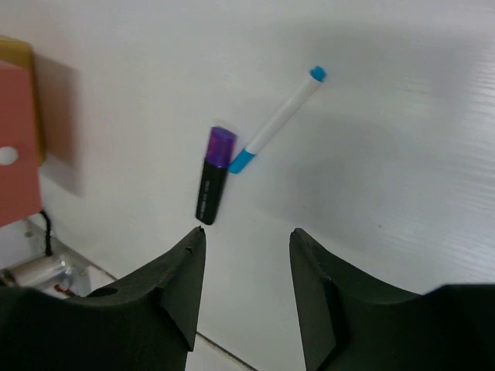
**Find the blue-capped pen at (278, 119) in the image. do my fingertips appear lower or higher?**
lower

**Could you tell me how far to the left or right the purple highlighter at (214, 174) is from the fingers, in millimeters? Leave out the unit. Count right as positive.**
-33

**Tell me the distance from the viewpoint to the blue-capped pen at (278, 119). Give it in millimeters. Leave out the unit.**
257

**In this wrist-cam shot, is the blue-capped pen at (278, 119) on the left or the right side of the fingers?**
right

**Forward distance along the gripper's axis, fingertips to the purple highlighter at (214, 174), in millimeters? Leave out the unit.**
124

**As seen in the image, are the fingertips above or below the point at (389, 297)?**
above

